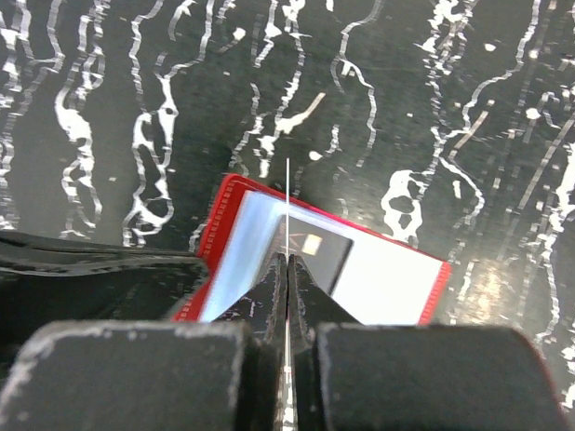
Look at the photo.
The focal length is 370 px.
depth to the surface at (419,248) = 22.7 cm
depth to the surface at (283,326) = 8.2 cm
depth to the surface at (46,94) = 23.8 cm
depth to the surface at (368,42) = 22.5 cm
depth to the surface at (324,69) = 22.7 cm
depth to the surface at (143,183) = 23.6 cm
